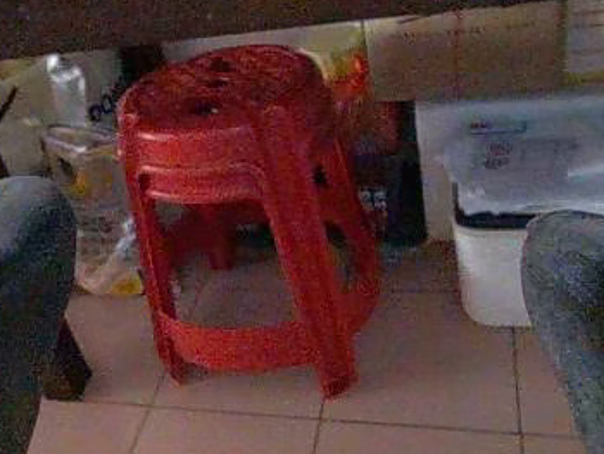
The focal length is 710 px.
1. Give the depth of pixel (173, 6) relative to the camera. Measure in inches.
24.7 inches
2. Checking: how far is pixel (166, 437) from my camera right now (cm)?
105.1 centimeters
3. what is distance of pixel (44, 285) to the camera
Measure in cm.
8.6 centimeters
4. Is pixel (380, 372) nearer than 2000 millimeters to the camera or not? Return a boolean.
true
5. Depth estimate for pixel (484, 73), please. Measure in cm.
108.7 centimeters
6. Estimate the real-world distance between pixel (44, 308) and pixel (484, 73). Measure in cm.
107.8 centimeters
